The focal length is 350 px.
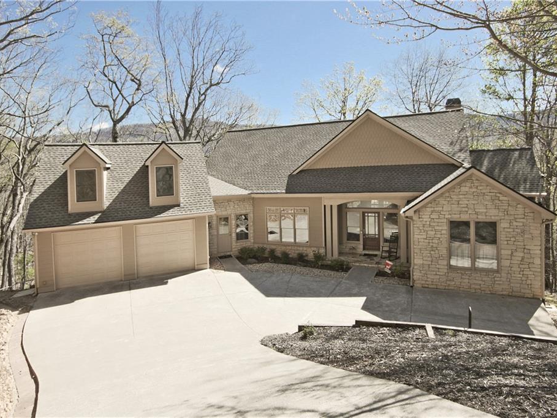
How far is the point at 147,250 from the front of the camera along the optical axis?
13.9 meters

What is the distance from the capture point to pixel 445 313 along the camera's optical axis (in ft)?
33.3

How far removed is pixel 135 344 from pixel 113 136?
23.0m

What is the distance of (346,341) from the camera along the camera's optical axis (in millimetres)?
7252

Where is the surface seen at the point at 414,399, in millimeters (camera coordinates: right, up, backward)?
(1762, -2476, -4646)

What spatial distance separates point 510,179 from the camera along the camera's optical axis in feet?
47.3

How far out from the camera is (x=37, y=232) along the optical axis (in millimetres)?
11991

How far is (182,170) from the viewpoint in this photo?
15.8 meters

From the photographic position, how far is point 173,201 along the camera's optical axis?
14.6 meters

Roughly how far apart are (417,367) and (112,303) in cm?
920

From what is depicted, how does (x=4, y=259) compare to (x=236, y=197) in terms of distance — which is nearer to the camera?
(x=236, y=197)

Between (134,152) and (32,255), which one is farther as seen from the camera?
(32,255)

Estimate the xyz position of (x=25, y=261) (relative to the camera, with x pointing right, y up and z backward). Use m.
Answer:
(-17.85, -3.69, -24.63)

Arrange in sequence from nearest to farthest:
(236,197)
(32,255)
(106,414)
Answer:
(106,414) < (236,197) < (32,255)

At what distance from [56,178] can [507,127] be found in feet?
49.8

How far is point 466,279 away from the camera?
1203 centimetres

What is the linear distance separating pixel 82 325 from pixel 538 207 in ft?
44.9

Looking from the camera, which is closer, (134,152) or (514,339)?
(514,339)

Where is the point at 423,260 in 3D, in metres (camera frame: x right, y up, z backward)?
(5.07, -1.79, -12.54)

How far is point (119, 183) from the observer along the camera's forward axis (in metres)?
14.2

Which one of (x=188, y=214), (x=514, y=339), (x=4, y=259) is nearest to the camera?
(x=514, y=339)

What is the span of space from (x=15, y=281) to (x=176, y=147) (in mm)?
17799

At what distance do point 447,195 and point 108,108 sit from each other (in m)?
24.3
